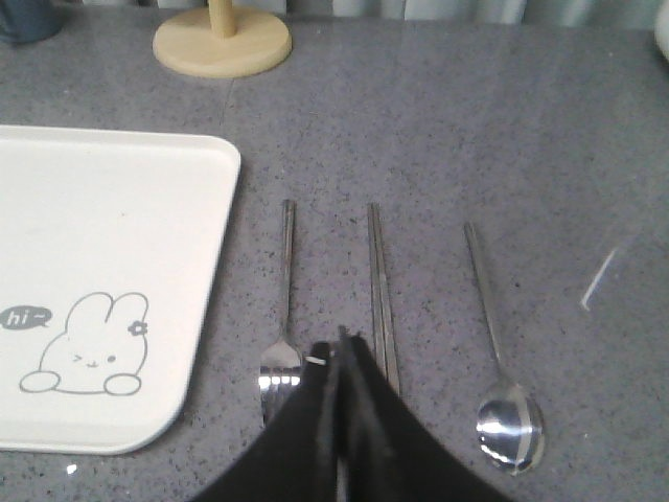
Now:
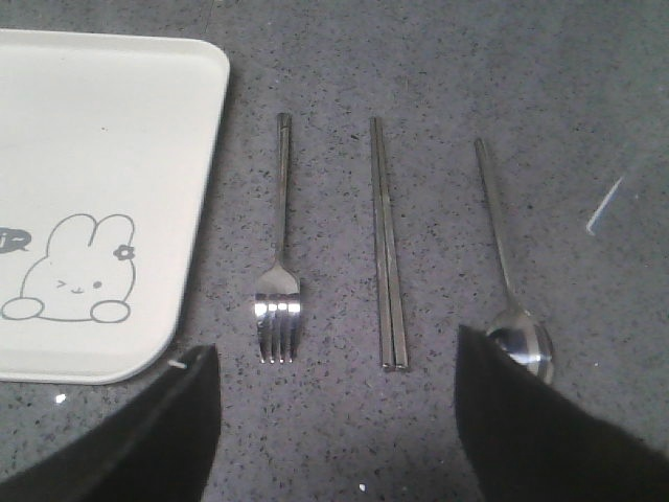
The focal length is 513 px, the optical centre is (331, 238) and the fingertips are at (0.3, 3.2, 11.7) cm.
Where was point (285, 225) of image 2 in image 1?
[289, 302]
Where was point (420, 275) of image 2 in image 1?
[416, 349]
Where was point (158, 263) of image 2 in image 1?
[169, 338]
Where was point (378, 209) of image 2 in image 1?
[376, 287]
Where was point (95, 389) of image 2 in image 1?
[105, 460]
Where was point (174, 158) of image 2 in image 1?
[187, 241]
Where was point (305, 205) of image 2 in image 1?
[308, 283]
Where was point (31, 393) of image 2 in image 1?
[44, 464]
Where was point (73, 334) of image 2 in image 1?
[87, 405]
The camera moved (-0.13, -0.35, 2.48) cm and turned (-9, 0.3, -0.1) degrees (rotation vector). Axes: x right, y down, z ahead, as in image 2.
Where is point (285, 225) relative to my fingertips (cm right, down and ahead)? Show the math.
Same point in image 1: (289, 302)
Lens distortion: small
Without the rotation = (289, 302) rotated by (9, -0.3, 0.1) degrees = (287, 221)
Shift in y = 221 - 225 = -4 px, too small to triangulate
Estimated depth ≈ 31.6 cm
Right of the camera = (x - centre x) · depth / focal length = (285 - 331) · 31.6 / 513 = -2.8 cm
Down from the camera = (y - centre y) · depth / focal length = (225 - 238) · 31.6 / 513 = -0.8 cm
From the fingertips = (right, down, depth) - fingertips = (-2.8, -0.8, 31.6) - (0.3, 3.2, 11.7) = (-3.1, -4.0, 19.9) cm
If I closed now, would that point be between the fingertips? no
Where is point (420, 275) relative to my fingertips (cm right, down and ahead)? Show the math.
Same point in image 1: (416, 349)
Lens distortion: small
Without the rotation = (416, 349) rotated by (9, -0.3, 0.1) degrees = (411, 267)
Shift in x = 411 - 420 = -9 px, too small to triangulate
Estimated depth ≈ 30.0 cm
Right of the camera = (x - centre x) · depth / focal length = (420 - 331) · 30.0 / 513 = 5.2 cm
Down from the camera = (y - centre y) · depth / focal length = (275 - 238) · 30.0 / 513 = 2.2 cm
From the fingertips = (right, down, depth) - fingertips = (5.2, 2.2, 30.0) - (0.3, 3.2, 11.7) = (4.9, -1.0, 18.3) cm
If I closed now, would that point be between the fingertips? no
